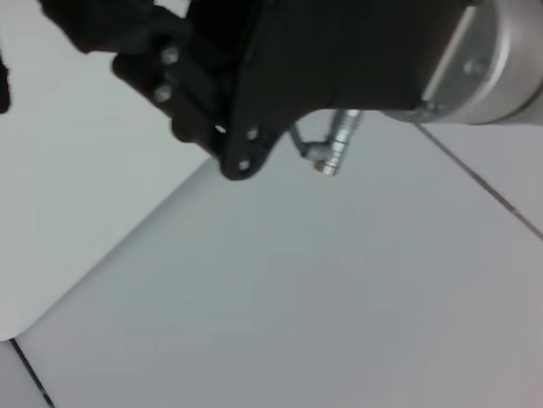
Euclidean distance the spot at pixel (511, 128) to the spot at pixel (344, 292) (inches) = 7
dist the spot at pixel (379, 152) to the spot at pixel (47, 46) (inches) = 12
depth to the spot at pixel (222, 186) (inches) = 29
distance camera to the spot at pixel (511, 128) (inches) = 26
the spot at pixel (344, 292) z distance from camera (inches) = 26
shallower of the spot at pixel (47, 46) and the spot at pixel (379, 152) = spot at pixel (47, 46)
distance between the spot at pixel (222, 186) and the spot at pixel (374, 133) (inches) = 6
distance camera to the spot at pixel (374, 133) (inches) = 28
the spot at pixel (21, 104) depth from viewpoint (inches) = 21
